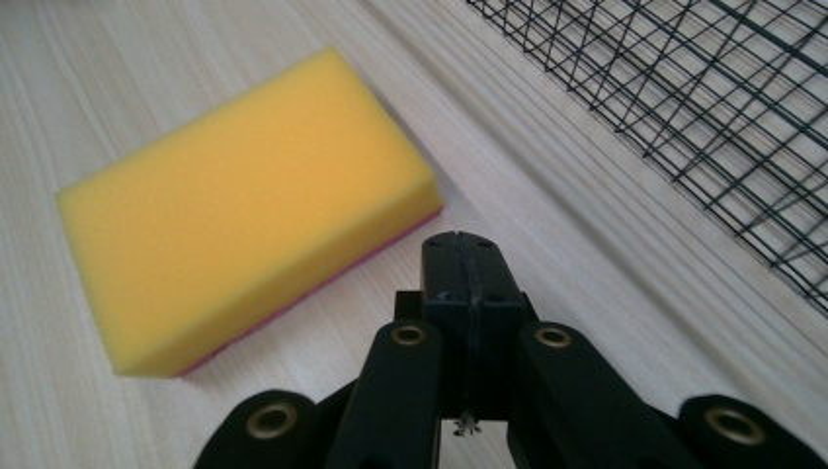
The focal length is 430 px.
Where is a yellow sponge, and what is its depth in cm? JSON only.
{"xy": [229, 217], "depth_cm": 13.2}
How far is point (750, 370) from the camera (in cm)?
12.7
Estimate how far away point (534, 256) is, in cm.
14.7
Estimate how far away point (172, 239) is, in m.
0.131
